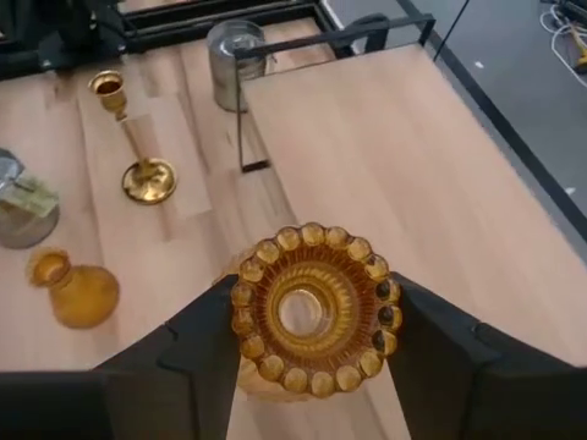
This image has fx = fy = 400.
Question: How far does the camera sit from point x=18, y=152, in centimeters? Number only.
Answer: 50

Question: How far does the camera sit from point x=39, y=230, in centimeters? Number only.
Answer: 43

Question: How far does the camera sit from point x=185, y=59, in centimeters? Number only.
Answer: 60

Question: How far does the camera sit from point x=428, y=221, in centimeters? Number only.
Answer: 32

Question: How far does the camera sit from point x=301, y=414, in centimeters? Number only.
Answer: 38

